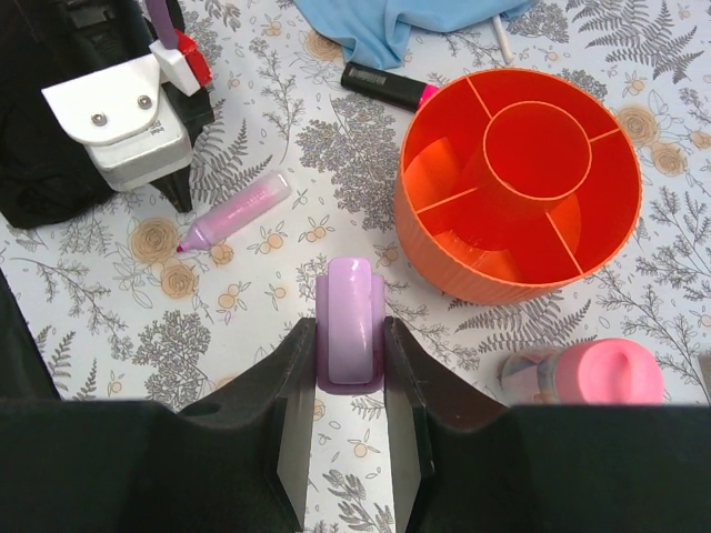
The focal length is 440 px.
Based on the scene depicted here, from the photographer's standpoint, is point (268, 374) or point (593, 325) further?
point (593, 325)

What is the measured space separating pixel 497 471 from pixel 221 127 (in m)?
0.391

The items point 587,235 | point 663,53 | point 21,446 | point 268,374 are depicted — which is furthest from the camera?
point 663,53

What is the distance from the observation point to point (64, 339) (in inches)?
13.07

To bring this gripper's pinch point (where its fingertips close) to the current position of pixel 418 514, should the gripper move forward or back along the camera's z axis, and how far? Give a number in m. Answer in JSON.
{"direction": "back", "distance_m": 0.078}

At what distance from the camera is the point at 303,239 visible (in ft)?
1.162

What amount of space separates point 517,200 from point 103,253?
0.313m

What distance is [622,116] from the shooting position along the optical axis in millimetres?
386

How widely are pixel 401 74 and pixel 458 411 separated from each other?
1.248 feet

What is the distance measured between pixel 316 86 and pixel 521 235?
227 millimetres

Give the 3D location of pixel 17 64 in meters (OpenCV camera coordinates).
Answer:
(-0.291, -0.177, 0.371)

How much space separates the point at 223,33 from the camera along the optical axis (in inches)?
15.90

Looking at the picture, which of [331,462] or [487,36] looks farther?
[487,36]

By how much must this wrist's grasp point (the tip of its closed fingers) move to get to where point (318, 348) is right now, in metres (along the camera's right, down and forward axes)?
(-0.010, 0.005, -0.014)

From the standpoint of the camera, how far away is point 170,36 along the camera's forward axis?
17.7 cm

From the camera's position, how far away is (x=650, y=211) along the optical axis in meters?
0.364

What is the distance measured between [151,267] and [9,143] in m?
0.156

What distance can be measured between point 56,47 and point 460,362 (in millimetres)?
320

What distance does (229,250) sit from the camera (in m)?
0.351

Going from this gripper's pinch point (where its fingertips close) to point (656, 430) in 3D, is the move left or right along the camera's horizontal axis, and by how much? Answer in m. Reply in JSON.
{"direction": "right", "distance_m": 0.024}

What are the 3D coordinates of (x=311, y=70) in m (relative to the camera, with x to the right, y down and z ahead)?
(-0.040, -0.183, 0.395)

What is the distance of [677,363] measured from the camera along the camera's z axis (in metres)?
0.332

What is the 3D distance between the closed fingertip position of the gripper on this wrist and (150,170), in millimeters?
123

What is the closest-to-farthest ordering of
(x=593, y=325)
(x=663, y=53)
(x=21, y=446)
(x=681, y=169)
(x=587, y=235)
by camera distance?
(x=21, y=446) < (x=587, y=235) < (x=593, y=325) < (x=681, y=169) < (x=663, y=53)

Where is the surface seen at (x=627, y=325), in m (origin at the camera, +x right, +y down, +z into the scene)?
(0.213, 0.043, 0.339)

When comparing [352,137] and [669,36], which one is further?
[669,36]

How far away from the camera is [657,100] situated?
0.391 metres
